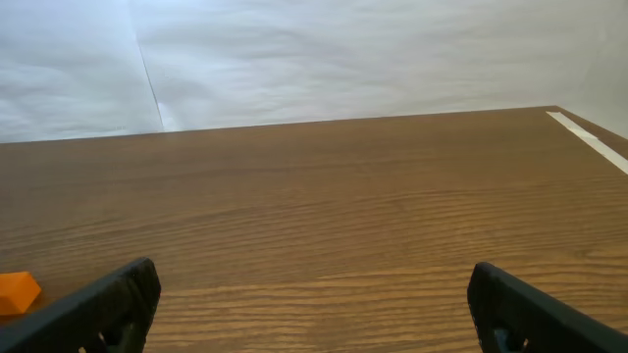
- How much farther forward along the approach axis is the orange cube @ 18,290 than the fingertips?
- 96 mm
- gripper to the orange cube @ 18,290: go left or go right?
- Left
